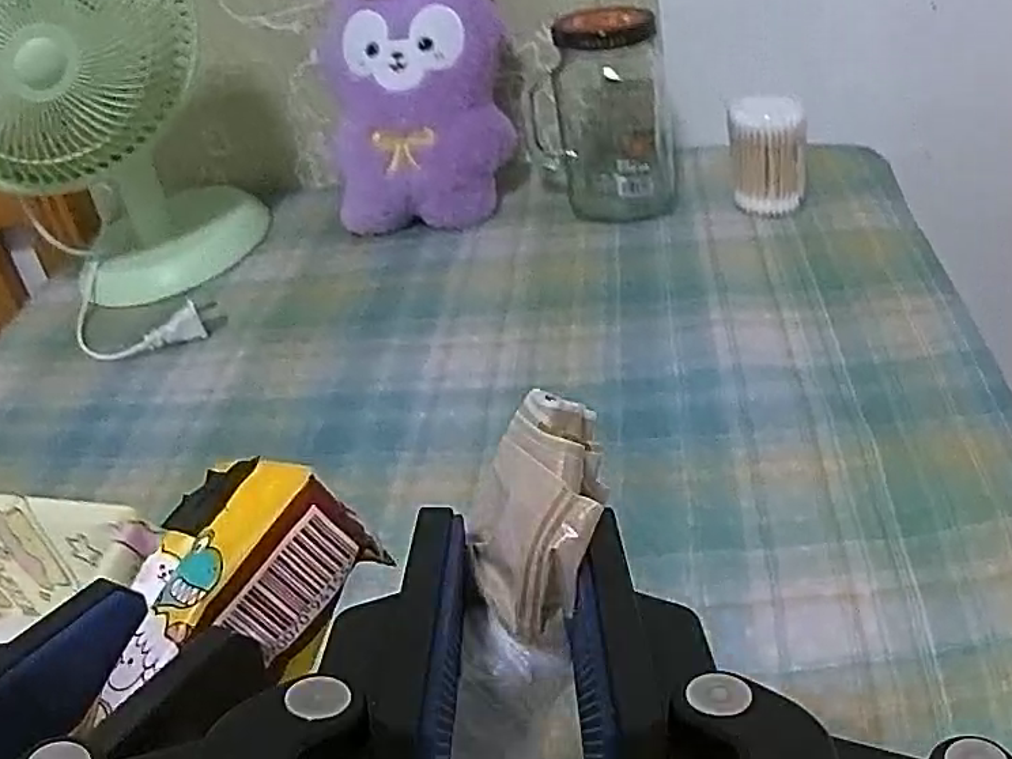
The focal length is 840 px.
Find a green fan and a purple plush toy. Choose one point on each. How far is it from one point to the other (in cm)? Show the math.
Green fan: pixel (45, 25), depth ≈ 45.1 cm
Purple plush toy: pixel (408, 55), depth ≈ 57.5 cm
Offset across the image ≈ 22.4 cm
Depth offset = 57.5 - 45.1 = 12.4 cm
Distance = sqrt(offset across the image^2 + depth offset^2) = sqrt(22.4^2 + 12.4^2) = 25.6 cm
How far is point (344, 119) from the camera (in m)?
0.608
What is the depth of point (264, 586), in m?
0.129
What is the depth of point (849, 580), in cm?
31.2
